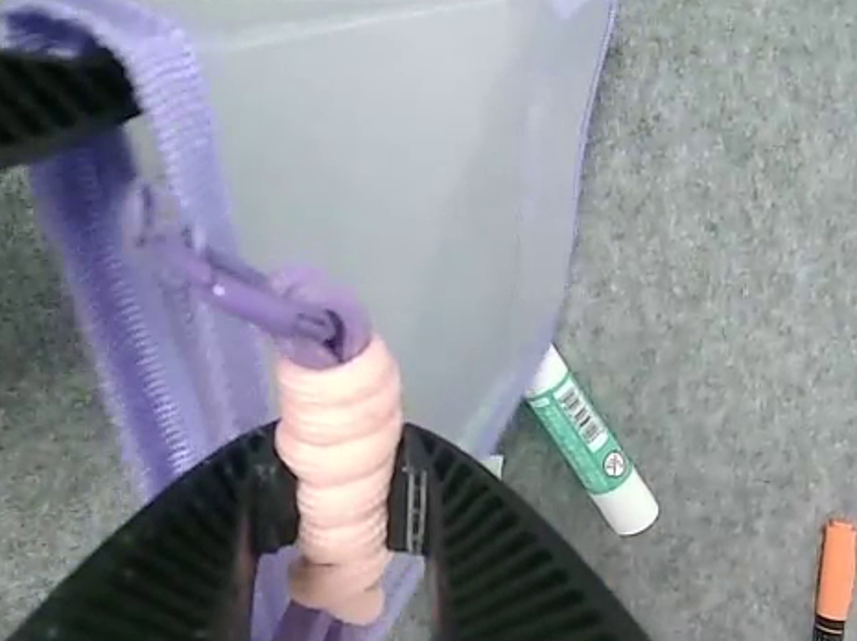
The horizontal direction the green label must move in the image to reach the pink coiled charm is left.
toward the pink coiled charm, the camera-relative depth direction for the green label: closer
